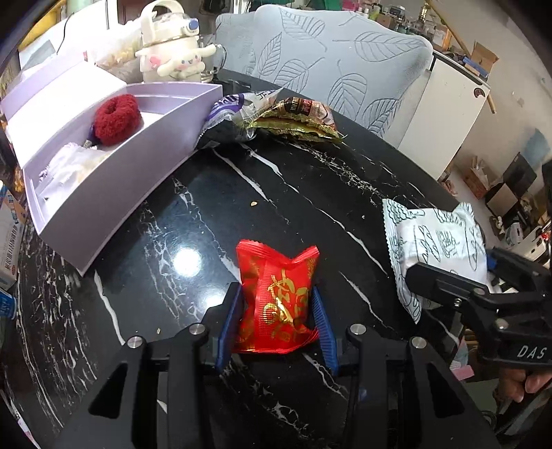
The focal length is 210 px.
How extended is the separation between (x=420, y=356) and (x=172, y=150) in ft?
0.732

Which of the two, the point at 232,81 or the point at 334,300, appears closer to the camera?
the point at 334,300

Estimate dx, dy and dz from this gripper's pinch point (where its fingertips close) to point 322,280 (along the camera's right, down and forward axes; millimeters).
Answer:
(32, -4, 6)

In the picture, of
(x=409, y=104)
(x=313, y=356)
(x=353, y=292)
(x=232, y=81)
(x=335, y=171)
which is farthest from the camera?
(x=409, y=104)

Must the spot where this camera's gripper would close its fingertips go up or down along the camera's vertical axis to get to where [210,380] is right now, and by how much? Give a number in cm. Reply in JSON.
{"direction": "down", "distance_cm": 4.9}

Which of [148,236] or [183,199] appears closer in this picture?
[148,236]

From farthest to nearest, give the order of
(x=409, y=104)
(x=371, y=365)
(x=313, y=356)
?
(x=409, y=104), (x=313, y=356), (x=371, y=365)

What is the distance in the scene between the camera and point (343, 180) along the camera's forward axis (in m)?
0.191

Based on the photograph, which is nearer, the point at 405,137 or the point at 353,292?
the point at 353,292

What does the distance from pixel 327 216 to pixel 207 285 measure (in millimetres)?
104

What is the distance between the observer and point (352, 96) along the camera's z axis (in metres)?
0.326

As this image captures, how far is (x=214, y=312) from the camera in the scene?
0.091 meters

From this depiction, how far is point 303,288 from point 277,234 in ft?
0.187

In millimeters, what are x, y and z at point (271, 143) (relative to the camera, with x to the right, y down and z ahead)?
(-4, -97, 214)

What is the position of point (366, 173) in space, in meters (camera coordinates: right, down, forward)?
(0.096, -0.063, 0.202)

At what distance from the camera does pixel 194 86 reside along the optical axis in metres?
0.192

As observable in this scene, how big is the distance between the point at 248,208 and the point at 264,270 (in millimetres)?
70

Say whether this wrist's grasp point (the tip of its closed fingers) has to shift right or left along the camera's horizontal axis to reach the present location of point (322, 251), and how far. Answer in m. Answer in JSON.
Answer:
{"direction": "right", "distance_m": 0.034}

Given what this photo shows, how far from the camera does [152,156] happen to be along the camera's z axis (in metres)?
0.150

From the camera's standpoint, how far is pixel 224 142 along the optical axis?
193mm

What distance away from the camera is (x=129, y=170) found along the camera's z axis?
13.4cm

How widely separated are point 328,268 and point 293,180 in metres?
0.086

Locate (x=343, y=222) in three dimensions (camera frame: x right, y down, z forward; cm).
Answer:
(5.5, -0.9, 16.3)

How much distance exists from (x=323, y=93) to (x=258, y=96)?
0.246 m

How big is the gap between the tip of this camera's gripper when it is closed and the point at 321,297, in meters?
0.038

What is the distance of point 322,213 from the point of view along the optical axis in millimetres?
167

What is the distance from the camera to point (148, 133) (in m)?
0.133
